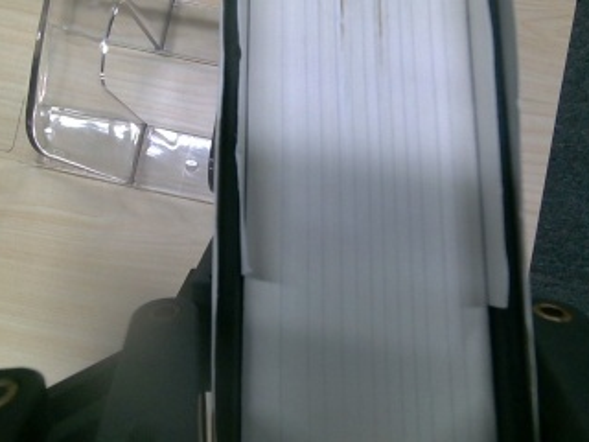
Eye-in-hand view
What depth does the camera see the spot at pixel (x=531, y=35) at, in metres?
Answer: 0.295m.
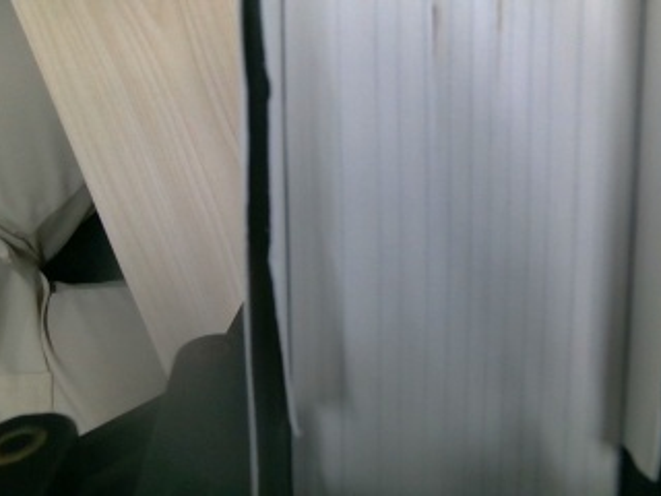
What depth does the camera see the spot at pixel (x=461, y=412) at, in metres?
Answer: 0.061m.
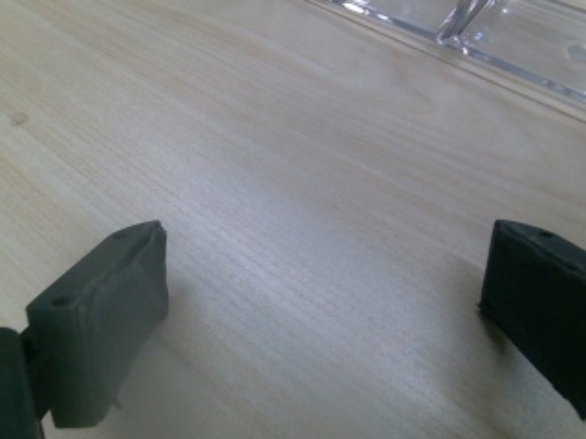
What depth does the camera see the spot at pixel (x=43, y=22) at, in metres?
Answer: 0.156m.
